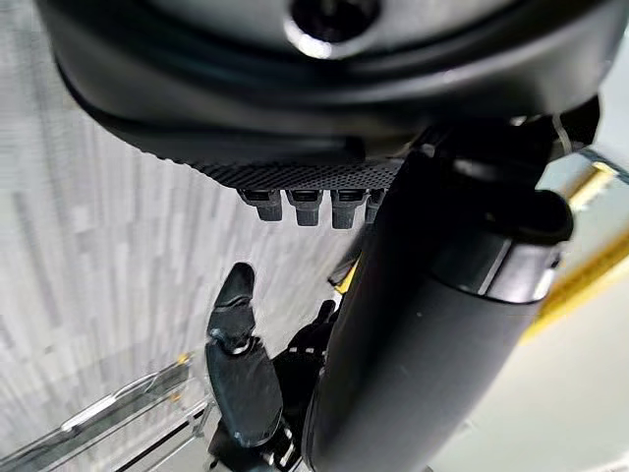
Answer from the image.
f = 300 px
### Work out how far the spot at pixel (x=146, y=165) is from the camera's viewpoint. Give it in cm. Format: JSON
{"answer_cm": 80}

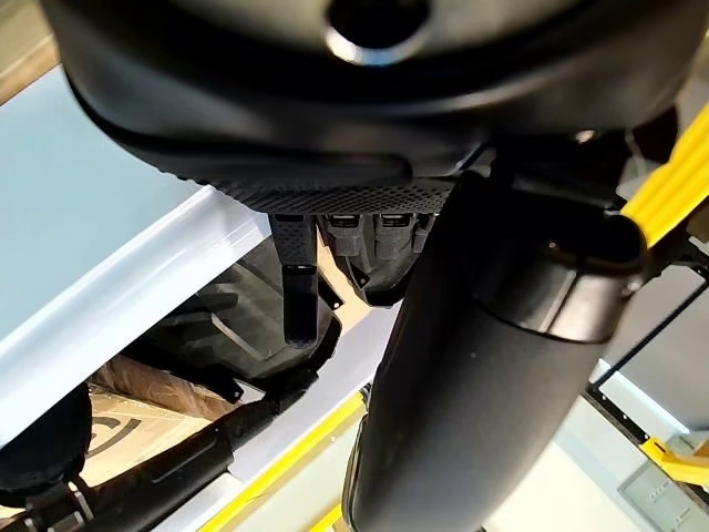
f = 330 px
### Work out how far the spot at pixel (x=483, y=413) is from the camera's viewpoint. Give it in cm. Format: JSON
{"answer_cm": 6}

